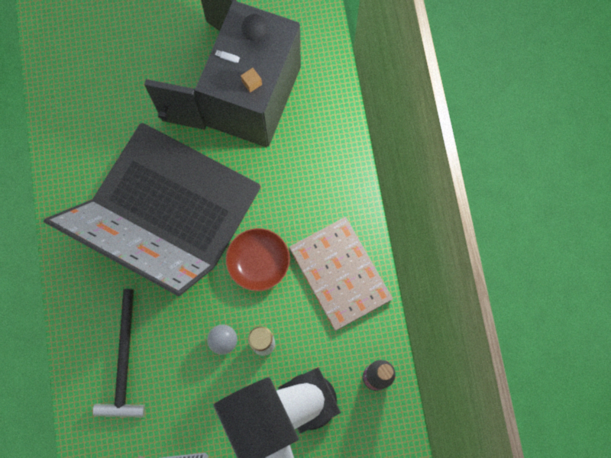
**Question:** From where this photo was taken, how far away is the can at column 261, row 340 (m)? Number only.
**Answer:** 1.69

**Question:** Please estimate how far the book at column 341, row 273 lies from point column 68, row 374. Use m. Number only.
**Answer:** 0.66

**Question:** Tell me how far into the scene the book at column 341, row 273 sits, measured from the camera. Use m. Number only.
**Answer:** 1.83

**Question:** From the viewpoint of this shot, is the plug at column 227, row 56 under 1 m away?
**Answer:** No.

